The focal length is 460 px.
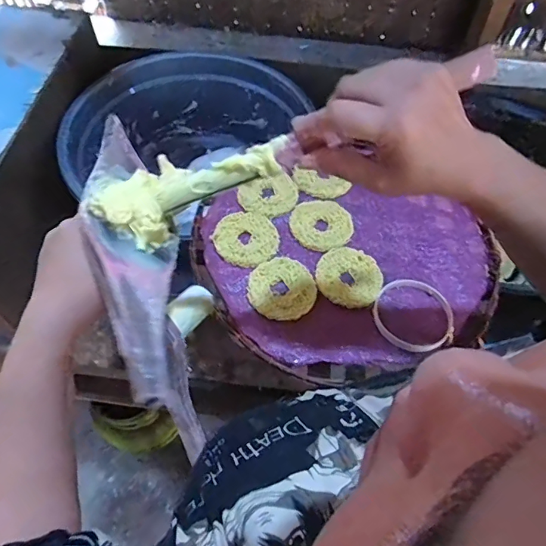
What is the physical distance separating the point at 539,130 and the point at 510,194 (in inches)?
24.55

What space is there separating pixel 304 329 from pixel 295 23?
30.34 inches

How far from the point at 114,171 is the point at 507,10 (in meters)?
0.92

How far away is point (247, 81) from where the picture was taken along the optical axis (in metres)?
0.85

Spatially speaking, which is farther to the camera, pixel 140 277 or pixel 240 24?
pixel 240 24

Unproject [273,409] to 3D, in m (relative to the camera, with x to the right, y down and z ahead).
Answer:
(0.001, 0.117, 0.391)

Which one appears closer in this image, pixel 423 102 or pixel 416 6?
pixel 423 102

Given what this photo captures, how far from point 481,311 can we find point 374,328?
5.04 inches

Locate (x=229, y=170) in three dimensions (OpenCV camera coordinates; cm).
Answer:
(-3.0, -6.9, 30.7)

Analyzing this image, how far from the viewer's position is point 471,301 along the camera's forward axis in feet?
1.77

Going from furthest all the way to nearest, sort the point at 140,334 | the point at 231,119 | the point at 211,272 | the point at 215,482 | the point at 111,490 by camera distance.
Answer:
the point at 111,490
the point at 231,119
the point at 211,272
the point at 215,482
the point at 140,334

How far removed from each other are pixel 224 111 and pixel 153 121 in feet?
0.47

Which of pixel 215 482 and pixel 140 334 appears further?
pixel 215 482

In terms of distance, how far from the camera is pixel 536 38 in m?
0.96

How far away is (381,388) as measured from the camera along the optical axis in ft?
1.26

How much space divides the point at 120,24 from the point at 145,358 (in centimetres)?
100.6

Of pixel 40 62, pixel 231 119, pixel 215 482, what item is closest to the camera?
pixel 215 482

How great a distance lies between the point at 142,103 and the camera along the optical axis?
2.888 ft

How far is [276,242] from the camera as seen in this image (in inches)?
22.70

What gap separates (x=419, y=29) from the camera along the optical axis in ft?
3.15

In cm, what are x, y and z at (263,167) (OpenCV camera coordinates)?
(-0.6, -7.2, 31.0)

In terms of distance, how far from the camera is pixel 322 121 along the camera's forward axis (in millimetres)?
286

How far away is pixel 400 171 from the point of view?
0.30m
